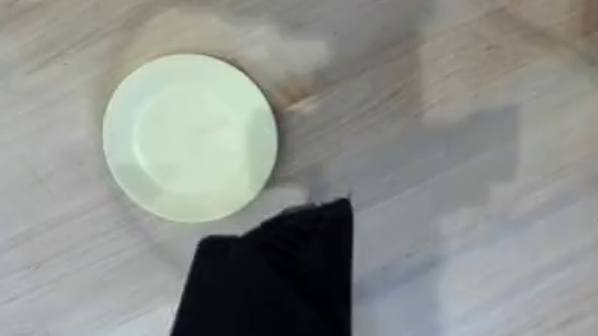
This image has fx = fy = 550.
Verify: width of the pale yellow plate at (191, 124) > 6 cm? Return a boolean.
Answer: true
